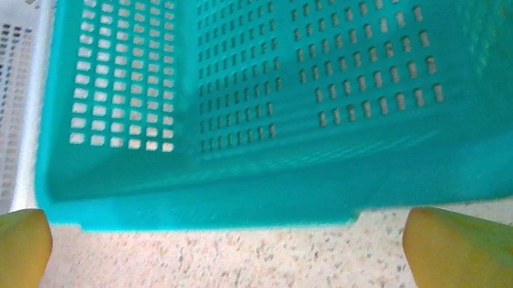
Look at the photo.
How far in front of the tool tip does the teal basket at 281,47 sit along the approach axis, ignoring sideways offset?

6.6 in.

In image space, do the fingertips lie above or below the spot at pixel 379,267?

In the camera image, the fingertips are above the spot at pixel 379,267.

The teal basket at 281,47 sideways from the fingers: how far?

Something like 1.5 in to the right.

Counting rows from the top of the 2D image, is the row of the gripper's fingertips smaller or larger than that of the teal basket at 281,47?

The row number is larger for the gripper's fingertips.

